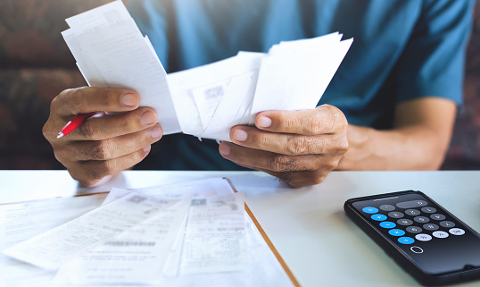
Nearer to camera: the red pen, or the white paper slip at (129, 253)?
Should be the white paper slip.
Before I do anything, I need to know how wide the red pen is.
Around 9 millimetres across.
